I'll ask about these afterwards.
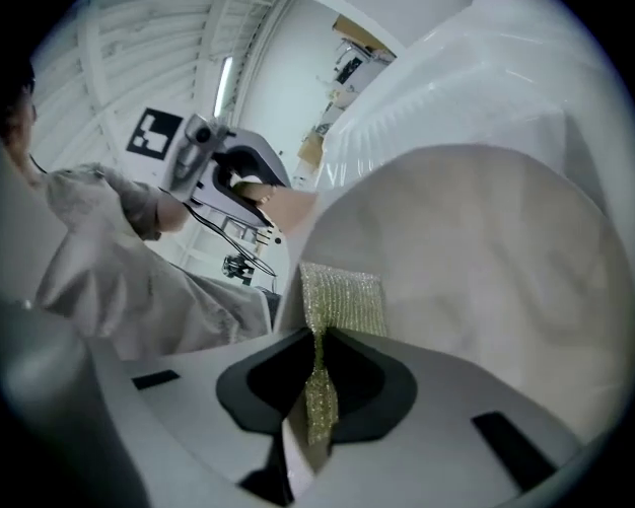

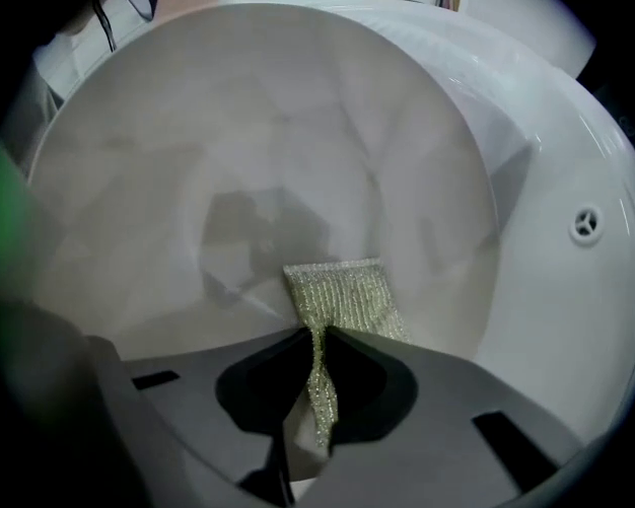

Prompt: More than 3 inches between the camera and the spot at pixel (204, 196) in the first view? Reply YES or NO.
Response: YES

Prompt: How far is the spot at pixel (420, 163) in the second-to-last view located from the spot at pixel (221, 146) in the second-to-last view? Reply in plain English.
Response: 8.7 inches

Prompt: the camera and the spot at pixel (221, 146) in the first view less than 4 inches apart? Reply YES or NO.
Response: NO

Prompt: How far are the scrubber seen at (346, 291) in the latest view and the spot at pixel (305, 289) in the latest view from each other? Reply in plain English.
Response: It's about 1.3 inches.

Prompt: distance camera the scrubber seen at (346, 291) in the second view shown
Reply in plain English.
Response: It's about 4.8 inches away.

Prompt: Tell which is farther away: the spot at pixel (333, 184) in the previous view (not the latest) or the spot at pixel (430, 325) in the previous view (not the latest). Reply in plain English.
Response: The spot at pixel (333, 184) in the previous view (not the latest).

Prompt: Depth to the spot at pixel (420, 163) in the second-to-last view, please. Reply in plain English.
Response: Estimated at 5.0 inches.

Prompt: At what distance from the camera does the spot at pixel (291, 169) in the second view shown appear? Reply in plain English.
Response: The spot at pixel (291, 169) in the second view shown sits about 4.7 inches away.

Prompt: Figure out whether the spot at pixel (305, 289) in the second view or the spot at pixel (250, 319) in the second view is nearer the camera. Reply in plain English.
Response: The closer one is the spot at pixel (250, 319) in the second view.

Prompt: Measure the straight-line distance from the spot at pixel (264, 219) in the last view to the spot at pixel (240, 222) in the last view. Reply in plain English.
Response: Around 0.7 inches, point to point.

